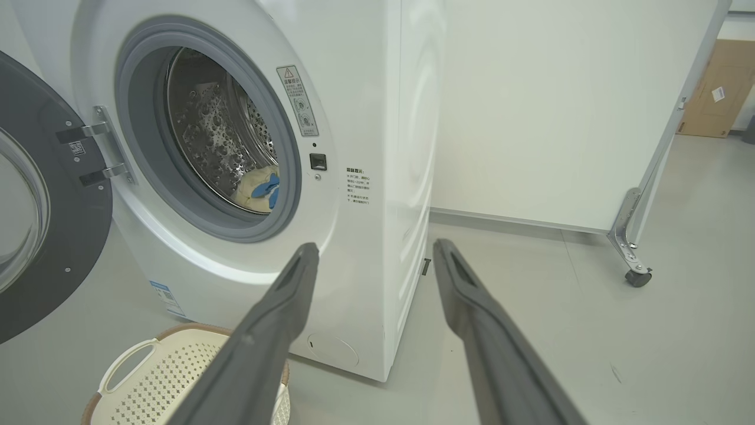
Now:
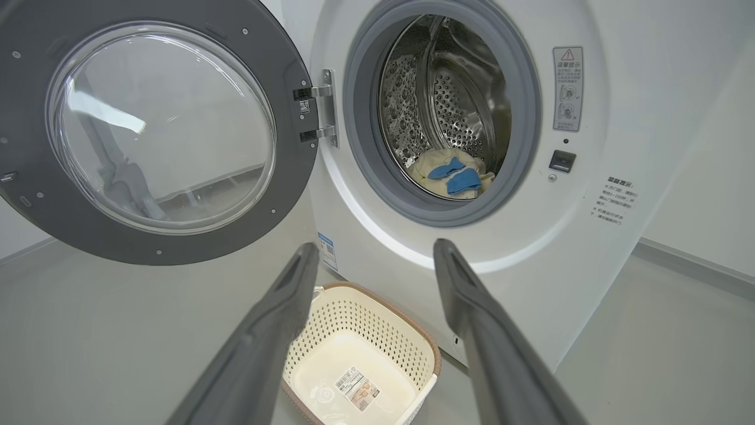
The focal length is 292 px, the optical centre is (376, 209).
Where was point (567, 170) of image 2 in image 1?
[324, 168]
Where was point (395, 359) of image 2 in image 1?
hidden
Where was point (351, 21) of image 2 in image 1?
[107, 55]
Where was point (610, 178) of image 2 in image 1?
[347, 169]
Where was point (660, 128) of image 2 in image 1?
[360, 123]
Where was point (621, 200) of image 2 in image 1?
[361, 184]
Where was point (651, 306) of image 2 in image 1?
[476, 261]
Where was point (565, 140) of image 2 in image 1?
[313, 144]
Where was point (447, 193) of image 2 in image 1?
[269, 208]
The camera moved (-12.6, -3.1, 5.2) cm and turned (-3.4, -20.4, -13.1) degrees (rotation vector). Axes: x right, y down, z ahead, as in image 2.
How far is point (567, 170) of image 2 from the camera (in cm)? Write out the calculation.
Match in image 1: (324, 168)
Lens distortion: small
Corrected for the turn = (324, 168) rotated by (3.4, 20.4, 13.1) degrees = (441, 151)
Shift in x = 441 - 567 = -126 px
Pixels from centre = 441 - 376 = 65 px
Depth = (focal length * move right - pixels from centre * move ahead) / shift = (292 * (-12.6) - 65 * 5.2) / (-126) = (-3679.2 - 338) / (-126) = -4017.2 / (-126) = 31.9 cm
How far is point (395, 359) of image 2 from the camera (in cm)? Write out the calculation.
Match in image 1: hidden, so can't triangulate
Depth: about 58.4 cm
